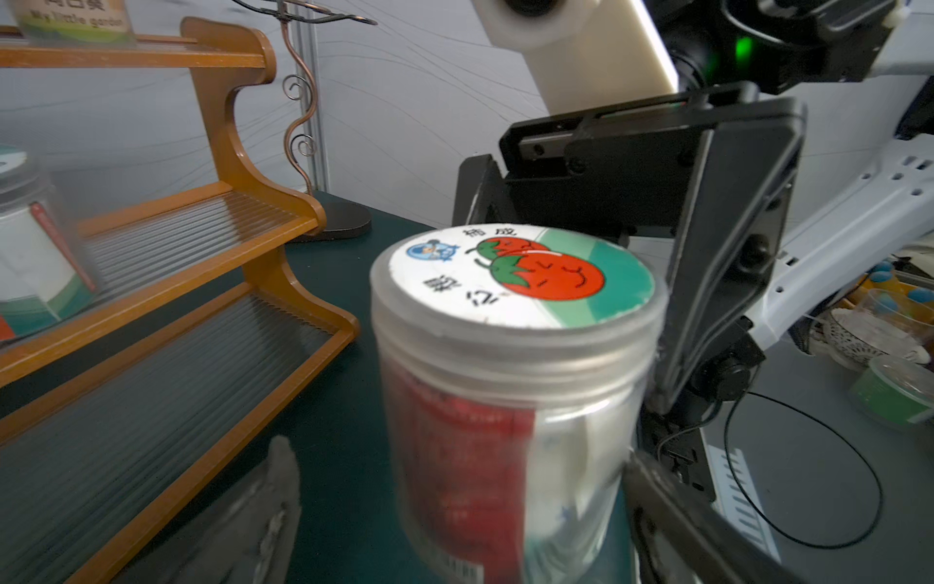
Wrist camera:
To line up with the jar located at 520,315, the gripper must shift right.
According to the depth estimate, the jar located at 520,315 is seven centimetres from the camera.
